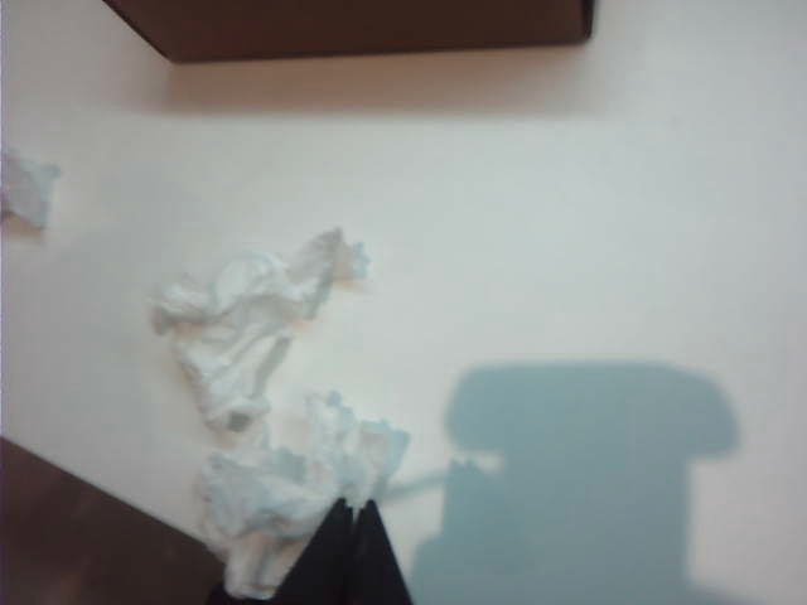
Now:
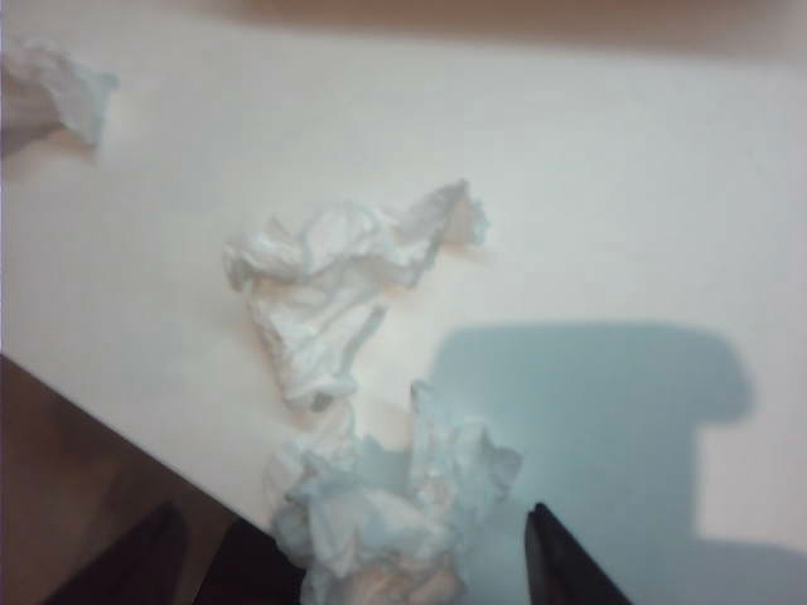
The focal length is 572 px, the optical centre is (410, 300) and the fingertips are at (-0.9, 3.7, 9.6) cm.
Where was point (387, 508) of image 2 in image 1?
[275, 486]
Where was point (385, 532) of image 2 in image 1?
[269, 502]
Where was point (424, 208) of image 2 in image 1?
[309, 252]
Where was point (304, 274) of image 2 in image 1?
[212, 314]
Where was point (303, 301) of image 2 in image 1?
[215, 338]
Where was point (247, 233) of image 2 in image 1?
[163, 285]
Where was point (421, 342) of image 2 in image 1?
[320, 362]
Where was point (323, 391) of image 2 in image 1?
[236, 410]
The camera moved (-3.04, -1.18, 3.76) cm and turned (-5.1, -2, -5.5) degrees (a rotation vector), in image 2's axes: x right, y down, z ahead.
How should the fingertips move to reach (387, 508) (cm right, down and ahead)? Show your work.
Same point in image 1: (275, 486)
Lens distortion: small
Corrected for the turn = (275, 486) rotated by (5.1, 2, 5.5) degrees = (285, 418)
Parallax in x = 285 - 387 = -102 px
Pixels from centre = 285 - 410 = -125 px
Depth = (focal length × move right - pixels from centre × move ahead) / parallax = (572 × (-3.04) - (-125) × 3.76) / (-102) = (-1738.88 - (-470)) / (-102) = -1268.88 / (-102) = 12.4 cm
Right of the camera = (x - centre x) × depth / focal length = (387 - 410) × 12.4 / 572 = -0.5 cm
Down from the camera = (y - centre y) × depth / focal length = (508 - 300) × 12.4 / 572 = 4.5 cm
Offset = (right, down, depth) - fingertips = (-0.5, 4.5, 12.4) - (-0.9, 3.7, 9.6) = (0.4, 0.8, 2.8) cm
Between the fingers? no
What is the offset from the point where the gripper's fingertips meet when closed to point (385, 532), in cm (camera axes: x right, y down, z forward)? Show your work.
Same point in image 1: (269, 502)
Lens distortion: small
Corrected for the turn = (269, 502) rotated by (5.1, 2, 5.5) degrees = (278, 432)
Parallax in x = 278 - 385 = -107 px
Pixels from centre = 278 - 410 = -132 px
Depth = (focal length × move right - pixels from centre × move ahead) / parallax = (572 × (-3.04) - (-132) × 3.76) / (-107) = (-1738.88 - (-496.32)) / (-107) = -1242.56 / (-107) = 11.6 cm
Right of the camera = (x - centre x) × depth / focal length = (385 - 410) × 11.6 / 572 = -0.5 cm
Down from the camera = (y - centre y) × depth / focal length = (532 - 300) × 11.6 / 572 = 4.7 cm
Offset = (right, down, depth) - fingertips = (-0.5, 4.7, 11.6) - (-0.9, 3.7, 9.6) = (0.4, 1.0, 2.0) cm
Between the fingers? no
